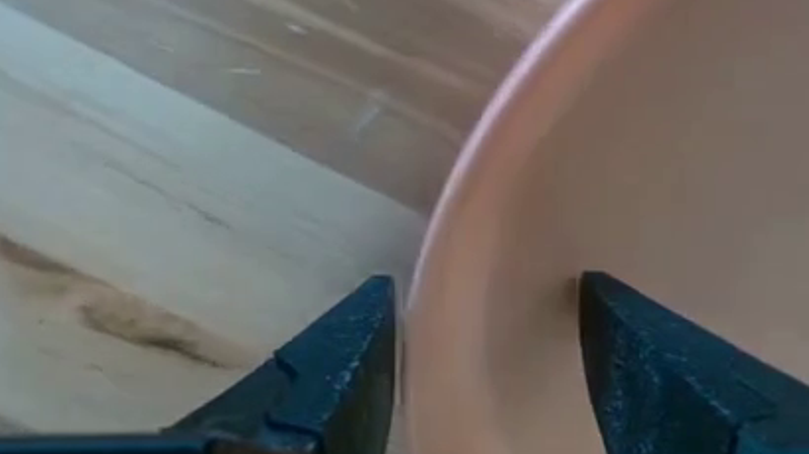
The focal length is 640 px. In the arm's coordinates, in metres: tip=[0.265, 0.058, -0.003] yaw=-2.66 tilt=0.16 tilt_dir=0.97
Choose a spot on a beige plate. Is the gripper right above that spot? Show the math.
Beige plate: pixel (762, 133)
Going straight down, the gripper lands at: (493, 292)
Error right in the image ≈ 0.041 m
Error up in the image ≈ 0.028 m
Image right, in the arm's axes = (cos(yaw), sin(yaw)) = (cos(-2.66), sin(-2.66)) = (-0.886, -0.463)
Image up, in the arm's axes = (-sin(yaw), cos(yaw)) = (0.463, -0.886)
Move = error right × image right + error up × image up = 0.041 × (-0.886, -0.463) + 0.028 × (0.463, -0.886) = (-0.023, -0.044) m
Target = tip + move = (0.265, 0.058) + (-0.023, -0.044) = (0.242, 0.014) m
Distance to move = √((-0.023)² + (-0.044)²) = 0.050 m
Lined up (within 0.02 m)? 0.050 ≥ 0.02, so no
